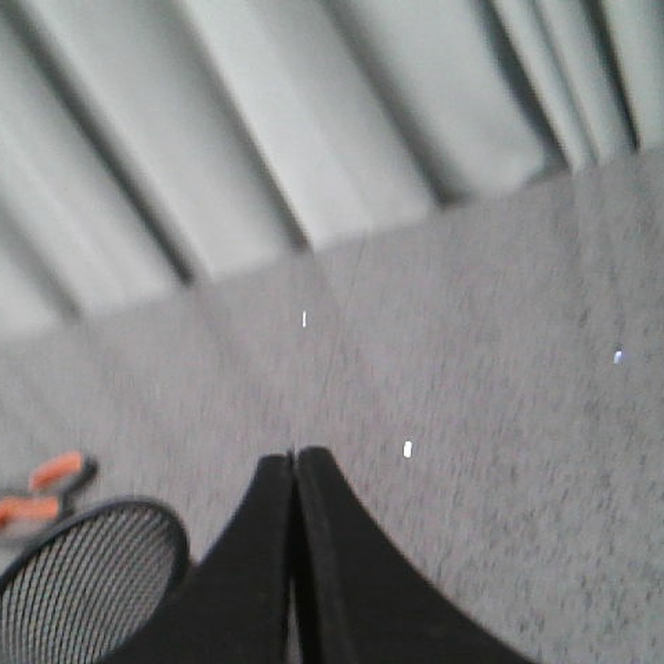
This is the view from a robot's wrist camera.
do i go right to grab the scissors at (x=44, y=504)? no
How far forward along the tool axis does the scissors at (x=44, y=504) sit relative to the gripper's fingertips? ~0.302 meters
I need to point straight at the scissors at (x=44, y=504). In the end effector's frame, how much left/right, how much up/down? left by 0.172 meters / down by 0.217 meters
